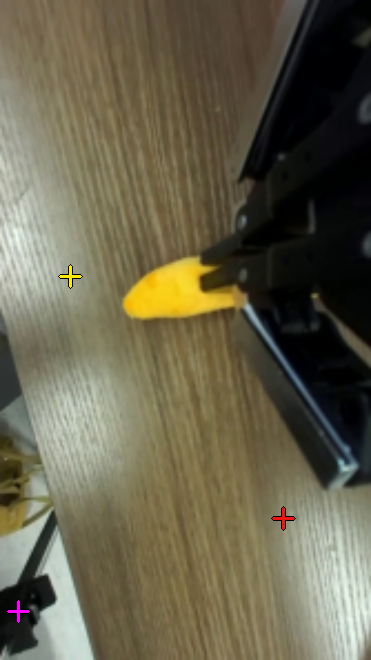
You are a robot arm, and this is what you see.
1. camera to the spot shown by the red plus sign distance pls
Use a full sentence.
The spot shown by the red plus sign appears at a camera distance of 21.9 cm.
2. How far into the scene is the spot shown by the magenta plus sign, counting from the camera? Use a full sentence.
The estimated depth of the spot shown by the magenta plus sign from the camera is 26.3 cm.
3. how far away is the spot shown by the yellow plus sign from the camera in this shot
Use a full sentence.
The distance between the lens and the spot shown by the yellow plus sign is 18.9 cm.
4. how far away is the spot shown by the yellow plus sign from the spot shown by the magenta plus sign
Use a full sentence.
The actual distance between the spot shown by the magenta plus sign and the spot shown by the yellow plus sign is close to 24.1 cm.
